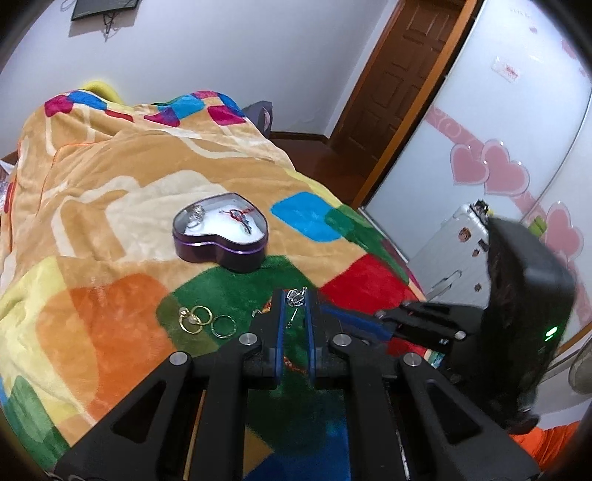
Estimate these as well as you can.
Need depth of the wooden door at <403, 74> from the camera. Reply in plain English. Approximately 54.0 inches.
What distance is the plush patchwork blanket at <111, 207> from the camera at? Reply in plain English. Around 8.5 inches.
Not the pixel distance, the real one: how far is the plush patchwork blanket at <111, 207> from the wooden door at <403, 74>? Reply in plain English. 82.4 inches
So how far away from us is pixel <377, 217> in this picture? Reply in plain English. The camera is 52.7 inches from pixel <377, 217>.
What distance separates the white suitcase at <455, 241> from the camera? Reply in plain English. That's 27.5 inches.
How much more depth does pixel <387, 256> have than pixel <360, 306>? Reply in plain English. About 3.7 inches.
